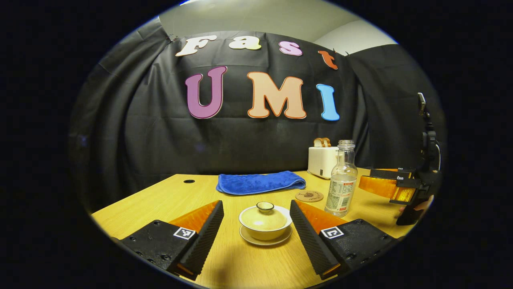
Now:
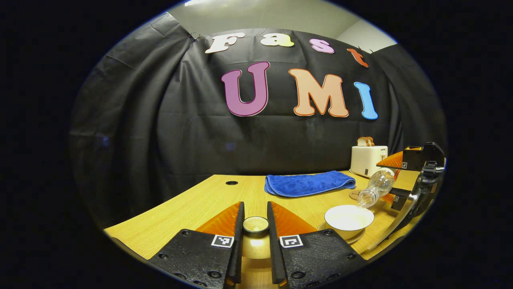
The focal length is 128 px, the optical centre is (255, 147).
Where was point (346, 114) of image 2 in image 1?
[303, 115]
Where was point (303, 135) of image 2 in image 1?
[258, 136]
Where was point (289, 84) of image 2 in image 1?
[247, 87]
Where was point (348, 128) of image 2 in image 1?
[305, 129]
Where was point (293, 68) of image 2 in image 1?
[253, 71]
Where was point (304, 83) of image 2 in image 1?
[261, 86]
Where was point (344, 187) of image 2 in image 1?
[293, 187]
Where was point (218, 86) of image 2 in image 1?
[182, 89]
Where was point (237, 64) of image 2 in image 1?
[202, 68]
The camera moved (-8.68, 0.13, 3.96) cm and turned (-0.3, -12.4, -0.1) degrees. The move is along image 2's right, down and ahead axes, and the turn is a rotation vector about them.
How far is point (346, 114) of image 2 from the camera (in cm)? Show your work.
Match in image 1: (303, 115)
Lens distortion: too large to triangulate
Depth by eye ≈ 56.3 cm
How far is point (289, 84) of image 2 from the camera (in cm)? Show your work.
Match in image 1: (247, 87)
Lens distortion: too large to triangulate
Depth by eye ≈ 59.7 cm
